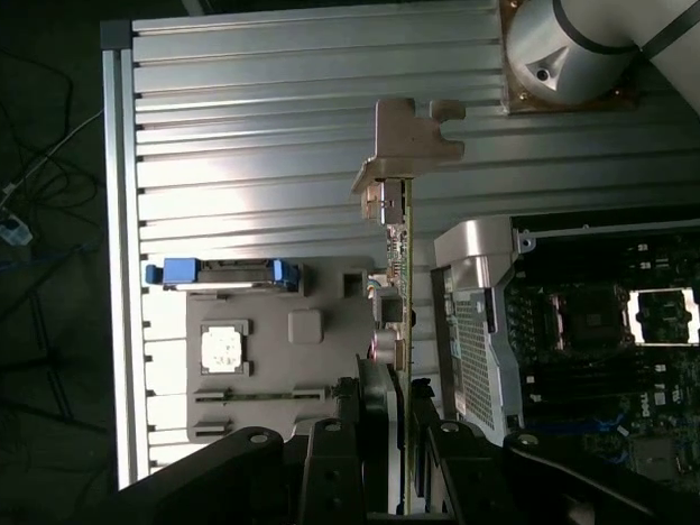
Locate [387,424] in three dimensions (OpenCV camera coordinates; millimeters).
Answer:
(11, 47, 129)

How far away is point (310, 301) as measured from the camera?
515mm

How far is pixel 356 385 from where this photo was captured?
0.14 meters

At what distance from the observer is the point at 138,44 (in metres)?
0.55

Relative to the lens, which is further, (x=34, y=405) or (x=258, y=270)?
(x=34, y=405)

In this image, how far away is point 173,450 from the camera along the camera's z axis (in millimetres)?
506

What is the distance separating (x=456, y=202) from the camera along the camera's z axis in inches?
20.99

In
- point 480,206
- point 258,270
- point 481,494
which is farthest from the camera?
point 480,206

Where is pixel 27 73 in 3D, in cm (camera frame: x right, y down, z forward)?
(-104.4, -61.2, 141.8)

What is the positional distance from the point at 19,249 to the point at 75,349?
35.7 cm

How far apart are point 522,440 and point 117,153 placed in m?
0.57

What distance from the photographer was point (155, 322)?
1.701ft

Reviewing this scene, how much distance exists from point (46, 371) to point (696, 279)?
156.1 cm

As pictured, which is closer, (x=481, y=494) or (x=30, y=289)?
(x=481, y=494)

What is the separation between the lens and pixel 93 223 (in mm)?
1349

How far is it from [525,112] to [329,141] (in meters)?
0.24

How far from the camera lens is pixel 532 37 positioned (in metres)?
0.50

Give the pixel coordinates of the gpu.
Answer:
[404,270]
